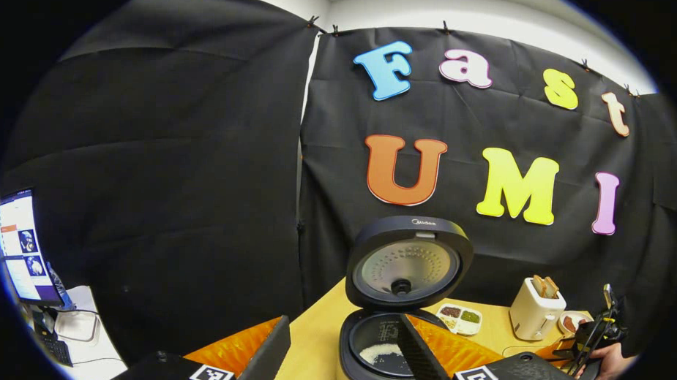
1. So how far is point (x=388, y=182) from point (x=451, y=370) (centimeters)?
Looks like 86.2 cm.
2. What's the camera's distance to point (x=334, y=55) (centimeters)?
Approximately 95.8 cm.
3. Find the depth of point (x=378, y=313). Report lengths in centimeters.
Somewhere near 40.9 cm.
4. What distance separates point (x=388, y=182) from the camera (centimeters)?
The camera is 90.0 cm from point (x=388, y=182).
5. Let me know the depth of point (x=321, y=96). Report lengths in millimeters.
The depth is 971 mm.
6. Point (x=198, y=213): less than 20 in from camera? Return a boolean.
false
